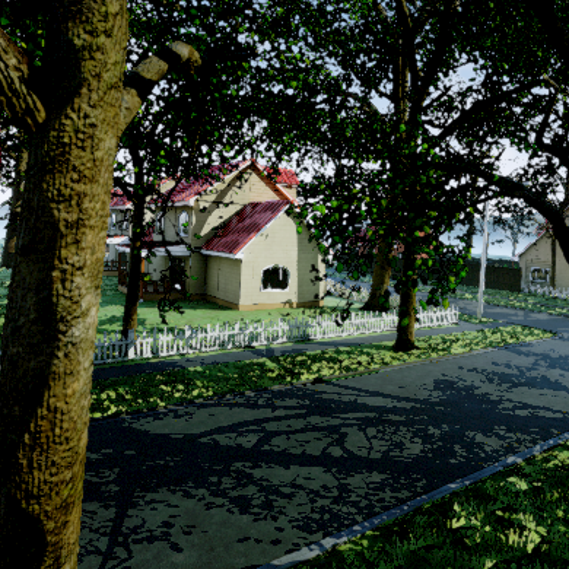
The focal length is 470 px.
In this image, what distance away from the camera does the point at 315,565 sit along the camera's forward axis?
7151mm

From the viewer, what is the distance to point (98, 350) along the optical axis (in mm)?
16703

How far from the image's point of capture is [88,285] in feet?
10.4

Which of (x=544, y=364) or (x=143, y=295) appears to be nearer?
(x=544, y=364)

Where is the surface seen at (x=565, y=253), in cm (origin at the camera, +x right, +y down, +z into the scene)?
(626, -70, 969)

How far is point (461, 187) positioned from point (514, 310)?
29.0 m

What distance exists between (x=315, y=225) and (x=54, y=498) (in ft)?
16.1

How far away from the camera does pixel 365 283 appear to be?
48408 millimetres

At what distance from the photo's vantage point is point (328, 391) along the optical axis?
1477cm

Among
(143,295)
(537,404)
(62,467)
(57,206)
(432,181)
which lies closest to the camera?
(57,206)

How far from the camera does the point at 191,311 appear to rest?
27020 mm

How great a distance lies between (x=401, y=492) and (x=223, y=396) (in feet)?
21.5

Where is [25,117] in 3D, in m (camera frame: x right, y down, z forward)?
(-1.54, -1.02, 2.99)

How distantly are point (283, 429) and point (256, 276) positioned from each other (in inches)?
651

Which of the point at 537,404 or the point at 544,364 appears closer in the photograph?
the point at 537,404

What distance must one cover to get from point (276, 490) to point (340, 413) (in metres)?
4.20

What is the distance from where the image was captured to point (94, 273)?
3.22 meters

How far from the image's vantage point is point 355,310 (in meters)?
29.4

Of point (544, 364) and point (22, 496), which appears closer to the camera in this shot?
point (22, 496)

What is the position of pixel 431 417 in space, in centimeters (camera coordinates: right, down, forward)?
(410, 369, 1270)

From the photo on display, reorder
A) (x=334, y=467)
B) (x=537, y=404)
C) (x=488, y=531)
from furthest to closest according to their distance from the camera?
(x=537, y=404) → (x=334, y=467) → (x=488, y=531)

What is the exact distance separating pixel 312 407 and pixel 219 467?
400 cm

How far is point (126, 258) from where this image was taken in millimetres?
44892
